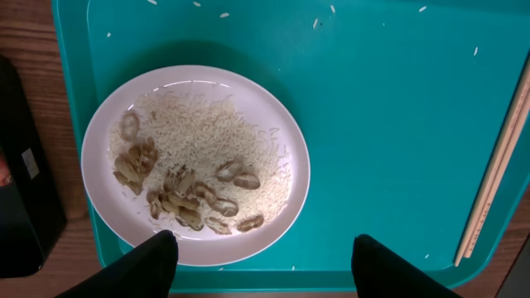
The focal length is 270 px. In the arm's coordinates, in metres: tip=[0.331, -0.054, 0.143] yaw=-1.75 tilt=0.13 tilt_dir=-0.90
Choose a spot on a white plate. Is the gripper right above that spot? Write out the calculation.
White plate: at (207, 249)
Where the gripper would land: (250, 131)
Error right in the image ≈ -0.043 m
Error up in the image ≈ -0.123 m
Image right, in the arm's axes = (cos(yaw), sin(yaw)) = (cos(-1.75), sin(-1.75)) = (-0.178, -0.984)
Image up, in the arm's axes = (-sin(yaw), cos(yaw)) = (0.984, -0.178)
Move = error right · image right + error up · image up = -0.043 · (-0.178, -0.984) + (-0.123) · (0.984, -0.178) = (-0.113, 0.064) m
Goal = tip + move = (0.331, -0.054) + (-0.113, 0.064) = (0.218, 0.010) m
Distance to move = √((-0.113)² + 0.064²) = 0.130 m
Lined up (within 0.02 m)? 0.130 ≥ 0.02, so no
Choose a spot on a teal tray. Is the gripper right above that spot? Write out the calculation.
Teal tray: at (396, 99)
Where the gripper would land: (250, 131)
Error right in the image ≈ 0.128 m
Error up in the image ≈ 0.025 m
Image right, in the arm's axes = (cos(yaw), sin(yaw)) = (cos(-1.75), sin(-1.75)) = (-0.178, -0.984)
Image up, in the arm's axes = (-sin(yaw), cos(yaw)) = (0.984, -0.178)
Move = error right · image right + error up · image up = 0.128 · (-0.178, -0.984) + 0.025 · (0.984, -0.178) = (0.002, -0.130) m
Goal = tip + move = (0.331, -0.054) + (0.002, -0.130) = (0.333, -0.184) m
Distance to move = √(0.002² + (-0.130)²) = 0.130 m
Lined up (within 0.02 m)? 0.130 ≥ 0.02, so no
